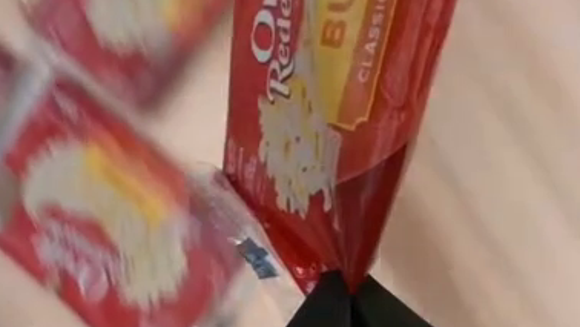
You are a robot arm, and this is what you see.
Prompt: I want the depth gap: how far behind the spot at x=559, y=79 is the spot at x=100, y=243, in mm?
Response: 39 millimetres

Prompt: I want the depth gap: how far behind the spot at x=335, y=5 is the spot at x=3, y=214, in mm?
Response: 206 millimetres

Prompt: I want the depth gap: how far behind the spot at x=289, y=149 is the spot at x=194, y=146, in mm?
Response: 166 millimetres

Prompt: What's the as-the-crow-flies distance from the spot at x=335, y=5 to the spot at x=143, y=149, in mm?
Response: 208 millimetres

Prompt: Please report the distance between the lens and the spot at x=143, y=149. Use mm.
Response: 284 millimetres

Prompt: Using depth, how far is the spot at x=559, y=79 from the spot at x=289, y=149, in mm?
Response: 182 millimetres

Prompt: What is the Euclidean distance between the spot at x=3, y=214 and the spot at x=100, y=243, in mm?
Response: 74 millimetres

